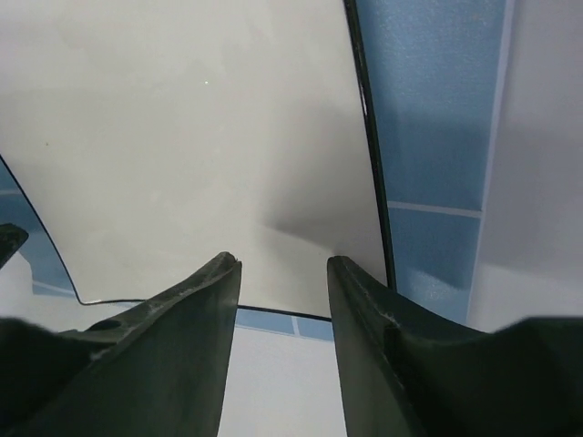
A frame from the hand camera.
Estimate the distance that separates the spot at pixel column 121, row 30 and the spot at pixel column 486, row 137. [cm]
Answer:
15.3 cm.
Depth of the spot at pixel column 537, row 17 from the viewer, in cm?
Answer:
10.0 cm.
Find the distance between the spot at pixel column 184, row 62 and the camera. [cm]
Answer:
14.7 cm.
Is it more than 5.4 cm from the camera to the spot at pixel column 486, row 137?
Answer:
Yes.
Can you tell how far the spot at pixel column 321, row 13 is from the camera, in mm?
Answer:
119 mm.
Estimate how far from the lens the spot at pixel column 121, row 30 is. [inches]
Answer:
5.9 in.
